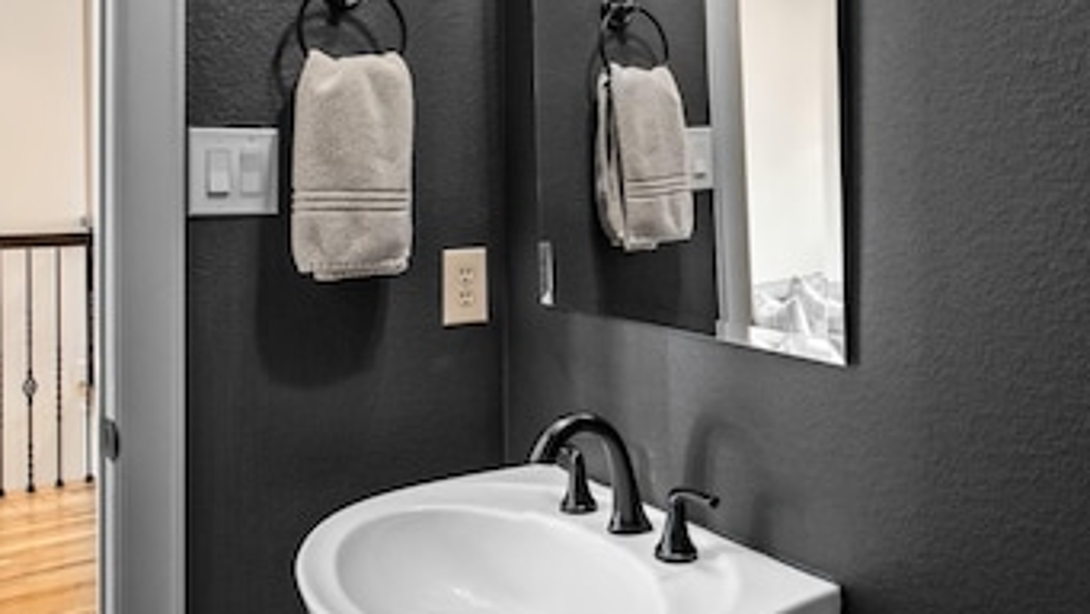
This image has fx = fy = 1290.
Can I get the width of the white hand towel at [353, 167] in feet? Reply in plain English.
Side to side, the width of the white hand towel at [353, 167] is about 0.5 feet.
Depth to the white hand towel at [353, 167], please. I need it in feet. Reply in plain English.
From the viewpoint of this photo, the white hand towel at [353, 167] is 5.7 feet away.
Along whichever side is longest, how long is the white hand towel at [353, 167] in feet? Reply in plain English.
Measured end to end, the white hand towel at [353, 167] is approximately 1.0 feet.
